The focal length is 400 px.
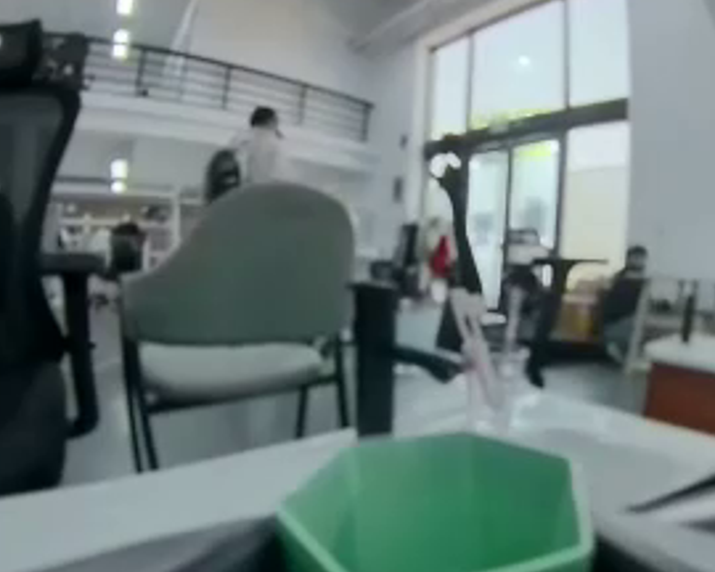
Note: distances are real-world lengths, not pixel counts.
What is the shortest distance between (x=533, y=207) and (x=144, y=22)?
584.6 centimetres

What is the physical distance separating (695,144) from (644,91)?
80.6 centimetres

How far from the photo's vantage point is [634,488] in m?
0.298

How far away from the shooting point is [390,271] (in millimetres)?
6159

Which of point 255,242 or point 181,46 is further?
point 181,46

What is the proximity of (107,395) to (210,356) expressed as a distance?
2016mm

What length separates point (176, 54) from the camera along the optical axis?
5.104 meters

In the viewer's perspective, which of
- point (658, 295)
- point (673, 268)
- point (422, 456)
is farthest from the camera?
point (673, 268)

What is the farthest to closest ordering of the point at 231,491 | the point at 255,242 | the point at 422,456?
the point at 255,242, the point at 231,491, the point at 422,456

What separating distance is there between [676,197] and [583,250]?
1.265 m

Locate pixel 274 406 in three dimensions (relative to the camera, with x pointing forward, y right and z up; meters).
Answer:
(1.301, -0.285, -0.397)

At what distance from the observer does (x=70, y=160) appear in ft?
15.576

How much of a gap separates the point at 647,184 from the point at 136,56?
651.7 centimetres

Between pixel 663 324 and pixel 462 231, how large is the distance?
217.9cm

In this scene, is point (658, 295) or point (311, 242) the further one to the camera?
point (658, 295)

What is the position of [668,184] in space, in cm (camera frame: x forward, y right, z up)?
(311.9, 295.7, 106.3)

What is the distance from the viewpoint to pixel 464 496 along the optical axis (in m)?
0.114

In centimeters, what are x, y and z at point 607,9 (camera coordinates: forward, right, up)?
(373.5, 284.6, 344.3)

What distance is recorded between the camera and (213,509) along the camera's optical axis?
0.291 metres

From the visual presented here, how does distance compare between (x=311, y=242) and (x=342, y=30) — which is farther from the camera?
(x=342, y=30)

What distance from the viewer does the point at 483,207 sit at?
213.97 inches

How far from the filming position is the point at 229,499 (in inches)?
12.04

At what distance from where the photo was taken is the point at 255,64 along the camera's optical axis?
19.201 feet
